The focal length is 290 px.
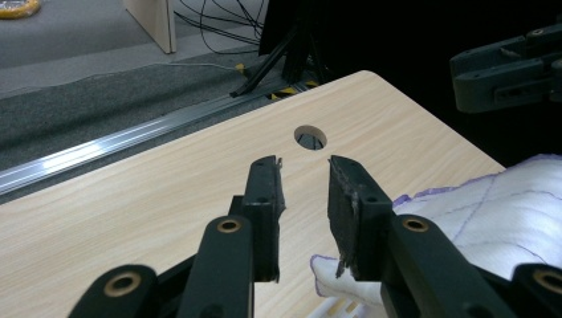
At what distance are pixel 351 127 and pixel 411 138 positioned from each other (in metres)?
0.101

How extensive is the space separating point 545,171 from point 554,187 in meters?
0.017

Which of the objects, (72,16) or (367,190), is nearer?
(367,190)

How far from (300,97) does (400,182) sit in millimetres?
202

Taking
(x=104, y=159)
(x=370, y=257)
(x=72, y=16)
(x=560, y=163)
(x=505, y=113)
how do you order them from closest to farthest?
(x=370, y=257), (x=560, y=163), (x=505, y=113), (x=104, y=159), (x=72, y=16)

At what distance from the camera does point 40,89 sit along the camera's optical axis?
3.824ft

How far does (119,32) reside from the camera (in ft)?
5.020

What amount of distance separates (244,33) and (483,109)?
1.820 meters

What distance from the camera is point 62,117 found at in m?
1.105

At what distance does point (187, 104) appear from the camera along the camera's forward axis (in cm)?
130.0

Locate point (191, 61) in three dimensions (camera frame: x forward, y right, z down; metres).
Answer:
(1.501, -0.469, -0.511)

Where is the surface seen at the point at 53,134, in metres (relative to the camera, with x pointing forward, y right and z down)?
(1.053, -0.840, -0.091)

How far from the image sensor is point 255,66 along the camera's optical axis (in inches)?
61.54

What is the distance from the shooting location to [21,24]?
1398mm

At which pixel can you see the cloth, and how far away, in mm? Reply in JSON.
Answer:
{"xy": [489, 212], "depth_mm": 140}

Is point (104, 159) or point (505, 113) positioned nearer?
point (505, 113)

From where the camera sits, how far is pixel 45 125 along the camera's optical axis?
1070 mm

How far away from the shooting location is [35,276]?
23.8 centimetres
